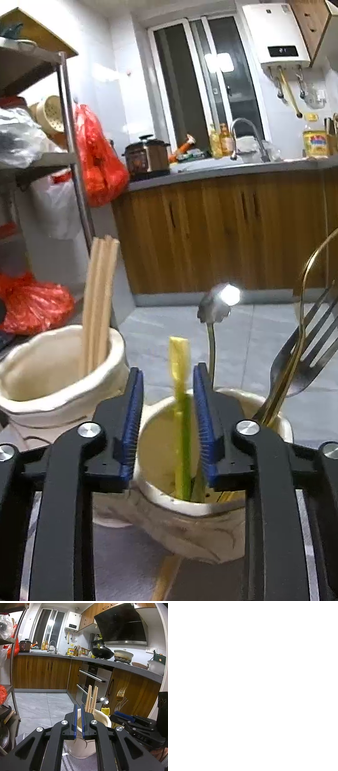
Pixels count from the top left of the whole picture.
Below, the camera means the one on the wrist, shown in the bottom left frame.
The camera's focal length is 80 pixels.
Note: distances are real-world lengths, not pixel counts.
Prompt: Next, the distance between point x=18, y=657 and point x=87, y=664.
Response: 1.236m

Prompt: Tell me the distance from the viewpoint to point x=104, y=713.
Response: 0.207m

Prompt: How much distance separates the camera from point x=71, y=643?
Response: 1.862m

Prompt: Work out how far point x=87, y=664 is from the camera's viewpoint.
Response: 1.010m

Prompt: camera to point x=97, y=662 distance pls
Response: 0.778m

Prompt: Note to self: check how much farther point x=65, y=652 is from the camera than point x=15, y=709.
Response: 1.285m

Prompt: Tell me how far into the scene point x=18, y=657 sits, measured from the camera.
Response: 0.989m

